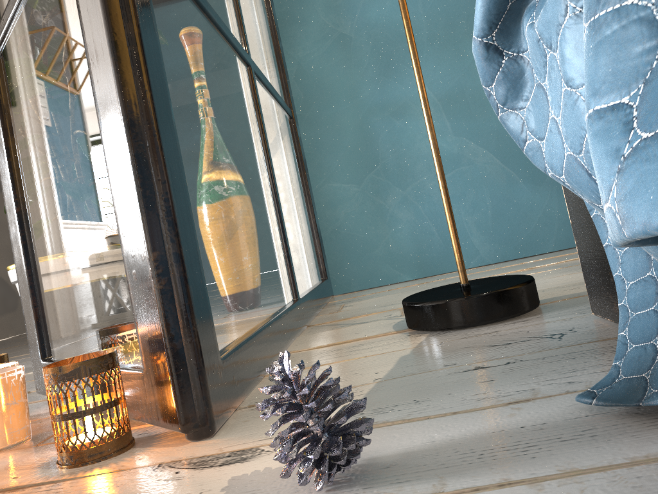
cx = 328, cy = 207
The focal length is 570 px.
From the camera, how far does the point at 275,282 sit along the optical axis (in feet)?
3.67

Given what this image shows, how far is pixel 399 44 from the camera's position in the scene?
6.51ft

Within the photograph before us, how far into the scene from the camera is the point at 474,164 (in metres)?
1.94

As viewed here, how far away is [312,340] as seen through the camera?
42.4 inches

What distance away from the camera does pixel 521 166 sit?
192 centimetres

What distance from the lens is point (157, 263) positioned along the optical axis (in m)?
0.60

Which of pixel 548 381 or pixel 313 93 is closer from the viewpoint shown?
pixel 548 381

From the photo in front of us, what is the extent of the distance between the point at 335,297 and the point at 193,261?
1.31m

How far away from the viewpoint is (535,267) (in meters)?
1.59

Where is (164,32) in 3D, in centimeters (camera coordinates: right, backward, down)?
(-22, -76, -23)

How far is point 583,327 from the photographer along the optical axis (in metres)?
0.74

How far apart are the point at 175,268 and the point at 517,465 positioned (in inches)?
15.2

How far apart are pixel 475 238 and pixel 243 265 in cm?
120

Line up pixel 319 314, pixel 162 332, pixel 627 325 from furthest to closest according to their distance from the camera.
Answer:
pixel 319 314 > pixel 162 332 > pixel 627 325

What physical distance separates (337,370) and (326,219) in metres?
1.21

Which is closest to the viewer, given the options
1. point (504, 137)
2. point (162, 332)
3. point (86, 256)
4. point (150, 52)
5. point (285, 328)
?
point (162, 332)

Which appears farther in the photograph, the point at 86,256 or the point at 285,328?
the point at 285,328

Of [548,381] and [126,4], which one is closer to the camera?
[548,381]

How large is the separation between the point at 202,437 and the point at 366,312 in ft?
2.56

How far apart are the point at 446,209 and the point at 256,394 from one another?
468 millimetres

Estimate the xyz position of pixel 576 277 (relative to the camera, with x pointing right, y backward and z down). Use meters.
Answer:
(0.53, -1.21, 0.15)

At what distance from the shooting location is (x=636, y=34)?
0.18 meters

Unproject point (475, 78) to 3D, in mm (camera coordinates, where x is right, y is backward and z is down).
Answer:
(505, -1954, -444)
